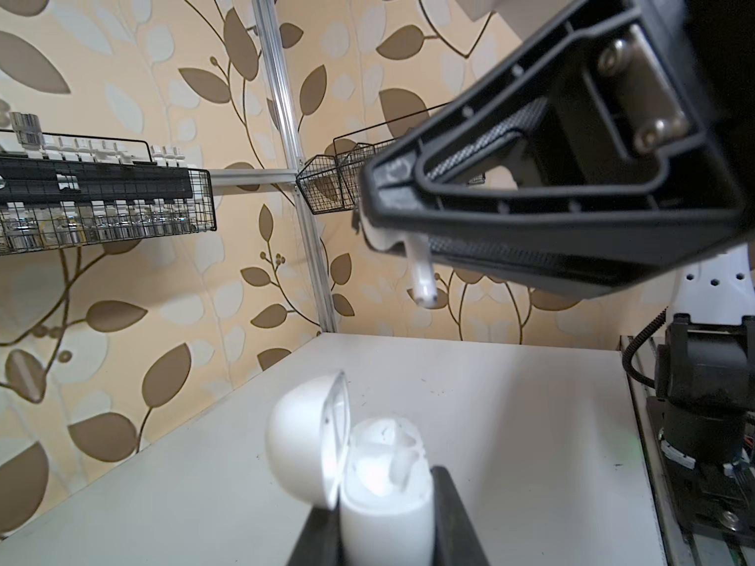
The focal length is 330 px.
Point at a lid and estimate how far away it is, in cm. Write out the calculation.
Location: (309, 422)
Endpoints: (266, 431), (348, 442)
Size in pixels = √((348 − 266)² + (442 − 431)²) = 83 px
Actual size ≈ 2.0 cm
Distance from the camera = focal length × actual size / size in pixels = 330 × 2.0 / 83 = 8.0 cm
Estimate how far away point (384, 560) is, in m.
0.066
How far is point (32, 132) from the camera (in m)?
0.355
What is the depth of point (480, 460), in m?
0.407
